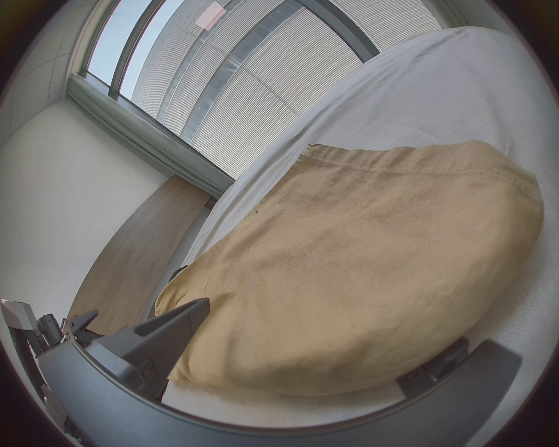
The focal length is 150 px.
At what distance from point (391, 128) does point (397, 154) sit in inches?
2.10

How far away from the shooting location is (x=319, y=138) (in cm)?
24.2

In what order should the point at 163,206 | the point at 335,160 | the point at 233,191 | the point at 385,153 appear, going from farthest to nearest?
the point at 163,206 > the point at 233,191 > the point at 335,160 > the point at 385,153

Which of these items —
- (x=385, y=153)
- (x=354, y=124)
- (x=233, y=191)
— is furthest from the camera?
(x=233, y=191)

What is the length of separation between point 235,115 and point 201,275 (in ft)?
3.878

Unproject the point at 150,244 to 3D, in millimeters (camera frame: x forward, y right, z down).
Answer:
(772, -810, 129)

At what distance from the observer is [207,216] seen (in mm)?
1213

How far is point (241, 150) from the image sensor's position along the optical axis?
3.605ft

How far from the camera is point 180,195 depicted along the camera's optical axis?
109.2 centimetres

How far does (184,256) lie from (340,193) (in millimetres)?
1078

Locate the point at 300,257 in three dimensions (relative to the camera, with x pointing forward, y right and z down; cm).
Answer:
(10.1, 1.4, 2.3)

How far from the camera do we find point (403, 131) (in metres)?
0.098

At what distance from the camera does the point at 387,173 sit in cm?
9.2

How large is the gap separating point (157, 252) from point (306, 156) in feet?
3.374

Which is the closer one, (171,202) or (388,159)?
(388,159)

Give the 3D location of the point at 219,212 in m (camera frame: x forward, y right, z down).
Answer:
(0.724, -0.297, -0.058)

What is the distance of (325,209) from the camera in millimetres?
123

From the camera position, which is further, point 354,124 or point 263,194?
point 263,194

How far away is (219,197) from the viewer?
4.247 feet

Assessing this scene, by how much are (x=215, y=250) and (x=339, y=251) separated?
8.46 inches

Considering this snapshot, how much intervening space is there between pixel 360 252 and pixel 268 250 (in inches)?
2.98

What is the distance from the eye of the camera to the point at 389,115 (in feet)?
0.407
